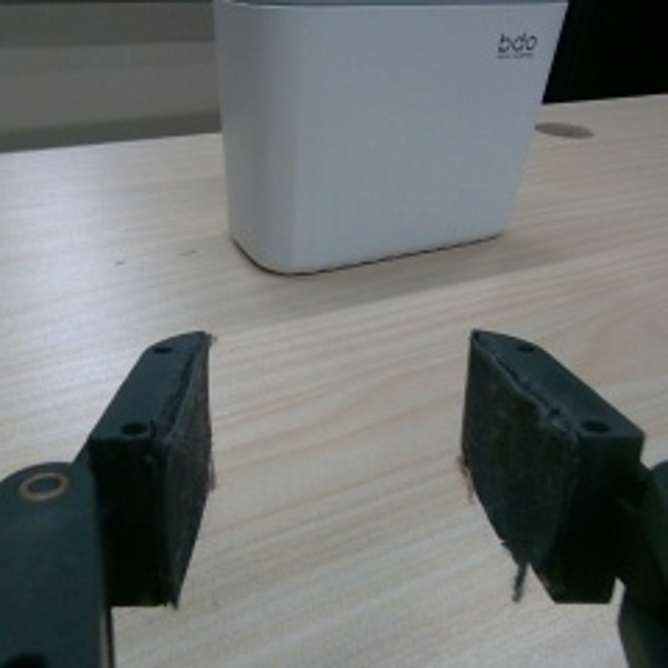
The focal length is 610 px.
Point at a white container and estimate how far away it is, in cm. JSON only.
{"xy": [379, 93], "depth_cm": 23.7}
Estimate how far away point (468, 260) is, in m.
0.297
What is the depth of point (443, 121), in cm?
25.7
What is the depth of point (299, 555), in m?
0.150
